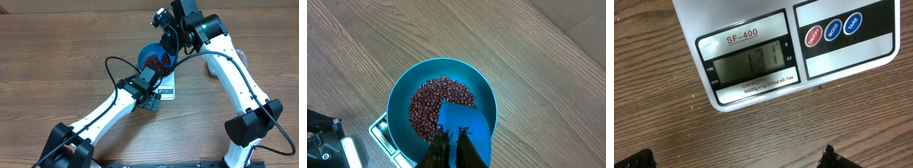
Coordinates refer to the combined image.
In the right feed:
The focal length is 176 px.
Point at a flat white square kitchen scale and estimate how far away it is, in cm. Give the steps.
Position in the image: (745, 15)
Edges: (692, 55), (896, 55)
Apparent size = 896 - 692 = 204 px
Physical size ~ 15.5 cm
Depth = focal length * physical size / apparent size = 176 * 15.5 / 204 = 13.4 cm
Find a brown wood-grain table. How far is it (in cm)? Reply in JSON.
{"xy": [632, 81], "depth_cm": 15.6}
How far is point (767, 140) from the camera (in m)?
0.17
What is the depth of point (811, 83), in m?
0.14
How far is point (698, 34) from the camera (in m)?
0.13
